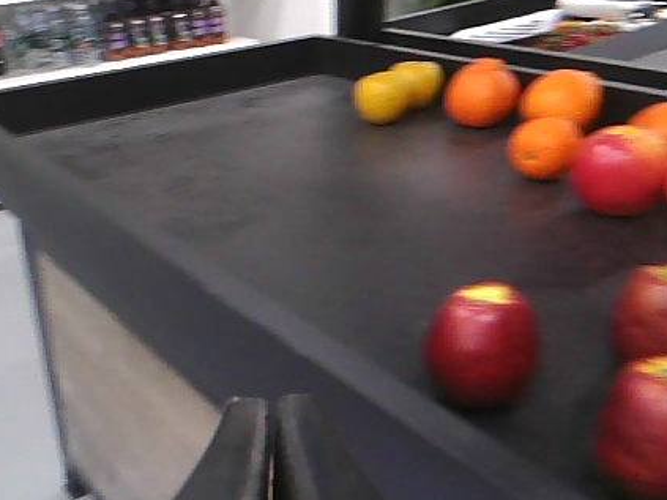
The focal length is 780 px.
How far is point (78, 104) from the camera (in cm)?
128.6
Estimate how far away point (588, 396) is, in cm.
55.1
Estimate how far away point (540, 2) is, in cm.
184.9
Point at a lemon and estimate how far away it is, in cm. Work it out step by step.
Pixel: (380, 92)
Edge pixels: (353, 97), (409, 97)
Apparent span = 409 - 353 = 56 px
True span ≈ 8.3 cm
Depth = focal length × true span / apparent span = 780 × 8.3 / 56 = 115.6 cm
